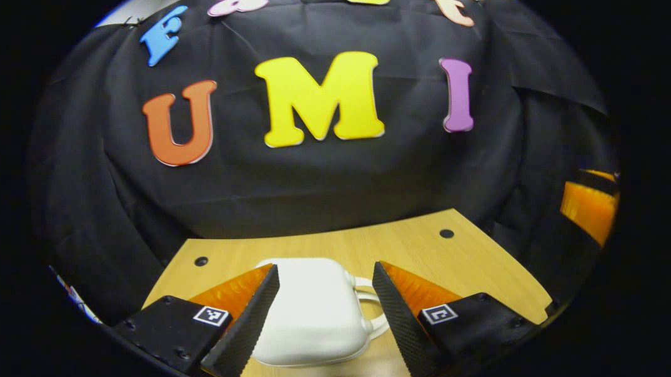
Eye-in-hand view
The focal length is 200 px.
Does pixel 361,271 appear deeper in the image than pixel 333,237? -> no
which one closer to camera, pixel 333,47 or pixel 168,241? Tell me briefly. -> Between pixel 333,47 and pixel 168,241, the lens is nearest to pixel 333,47.
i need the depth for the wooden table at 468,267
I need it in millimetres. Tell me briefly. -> Relative to the camera, the wooden table at 468,267 sits at a depth of 427 millimeters.
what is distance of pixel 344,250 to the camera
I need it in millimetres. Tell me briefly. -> The range from the camera to pixel 344,250 is 578 millimeters.
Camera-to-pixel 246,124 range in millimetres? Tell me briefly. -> From the viewpoint of this photo, pixel 246,124 is 490 millimeters away.
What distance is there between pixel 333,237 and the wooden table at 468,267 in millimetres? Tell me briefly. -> Pixel 333,237 and the wooden table at 468,267 are 446 millimeters apart.
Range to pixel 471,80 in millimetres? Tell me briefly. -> From where the picture was taken, pixel 471,80 is about 471 millimeters away.
